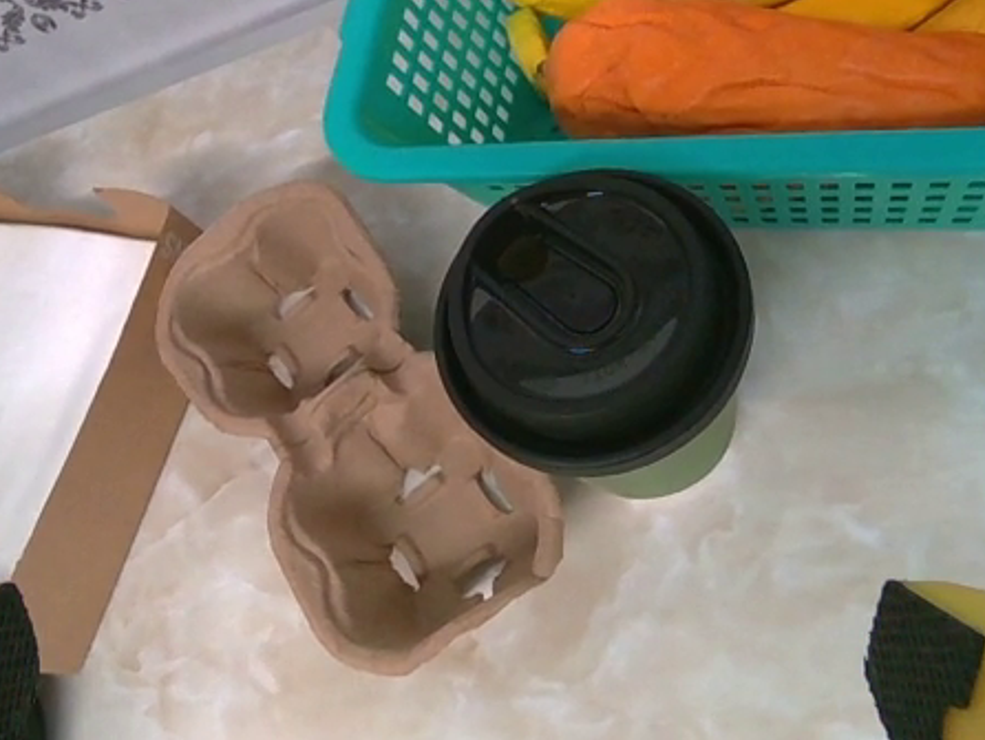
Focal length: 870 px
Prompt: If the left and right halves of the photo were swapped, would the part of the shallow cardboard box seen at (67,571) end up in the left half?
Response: No.

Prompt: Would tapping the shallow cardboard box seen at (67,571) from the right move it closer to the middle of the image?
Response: No.

